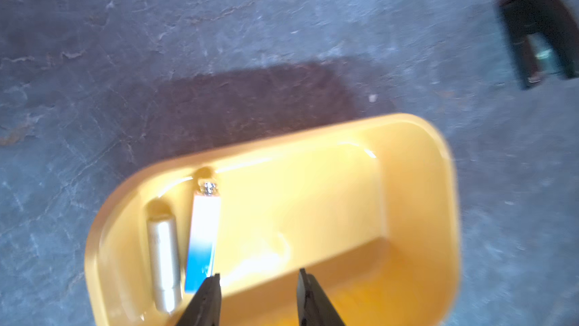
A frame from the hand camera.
What's the left-right separation from the fingertips to the silver tube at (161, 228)? In inches, please.
=> left 2.8
If I'm looking through this camera, how far away is the silver tube? In inches, please.
=> 6.5
